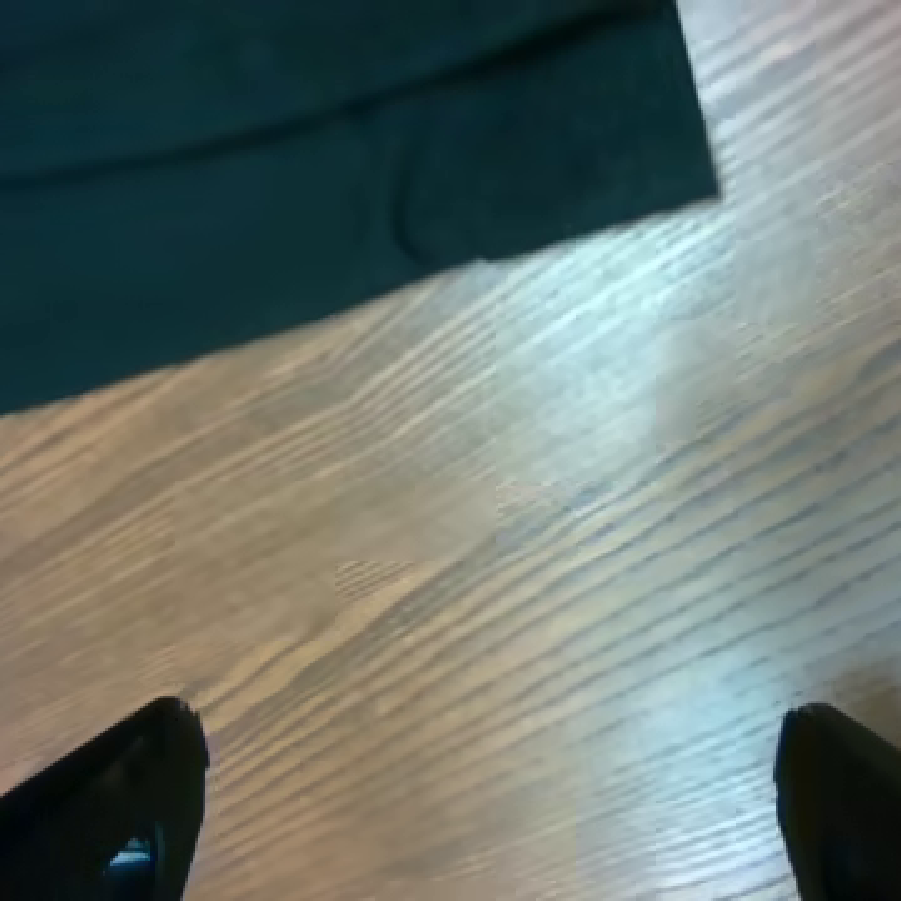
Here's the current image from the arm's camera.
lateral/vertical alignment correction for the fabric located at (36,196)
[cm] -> left by 18.9, up by 2.7
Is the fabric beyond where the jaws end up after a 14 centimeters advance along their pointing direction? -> Yep.
